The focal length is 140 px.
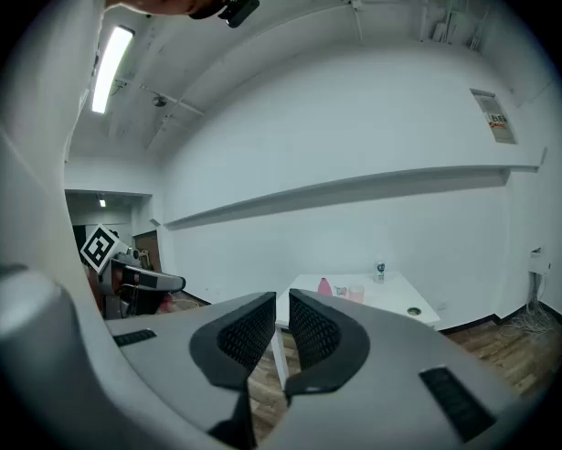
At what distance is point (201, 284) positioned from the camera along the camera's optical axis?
2.059m

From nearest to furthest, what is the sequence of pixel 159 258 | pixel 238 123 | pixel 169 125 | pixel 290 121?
pixel 290 121, pixel 238 123, pixel 169 125, pixel 159 258

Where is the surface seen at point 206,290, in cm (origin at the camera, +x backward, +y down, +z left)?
(-200.0, 107.5, 122.8)

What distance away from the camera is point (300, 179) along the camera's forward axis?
41.21 inches

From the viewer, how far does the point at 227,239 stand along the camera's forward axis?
1.671 m

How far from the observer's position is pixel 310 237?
1180 millimetres

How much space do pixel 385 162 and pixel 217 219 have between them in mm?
1872

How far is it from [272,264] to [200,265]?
55.64 inches

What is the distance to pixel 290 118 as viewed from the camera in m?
1.067

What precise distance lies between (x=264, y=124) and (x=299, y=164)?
613 mm

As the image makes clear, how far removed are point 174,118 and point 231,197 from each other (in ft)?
6.654

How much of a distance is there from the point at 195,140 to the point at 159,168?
1.527 meters

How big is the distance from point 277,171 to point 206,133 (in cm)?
149.9

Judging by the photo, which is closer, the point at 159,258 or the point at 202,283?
the point at 202,283

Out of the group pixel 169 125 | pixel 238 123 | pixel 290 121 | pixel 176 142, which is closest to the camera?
pixel 290 121

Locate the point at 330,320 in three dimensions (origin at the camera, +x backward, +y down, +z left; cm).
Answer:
(-6.4, 5.1, -2.6)

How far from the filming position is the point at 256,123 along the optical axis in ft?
4.071

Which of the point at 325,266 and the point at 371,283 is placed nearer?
the point at 371,283

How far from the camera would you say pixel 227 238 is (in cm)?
168.0

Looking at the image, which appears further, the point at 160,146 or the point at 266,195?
the point at 160,146

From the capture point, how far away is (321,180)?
3.184ft

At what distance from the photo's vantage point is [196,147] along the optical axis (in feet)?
5.840

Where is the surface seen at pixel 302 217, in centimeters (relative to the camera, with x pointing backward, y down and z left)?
(-121.3, -6.9, -18.5)
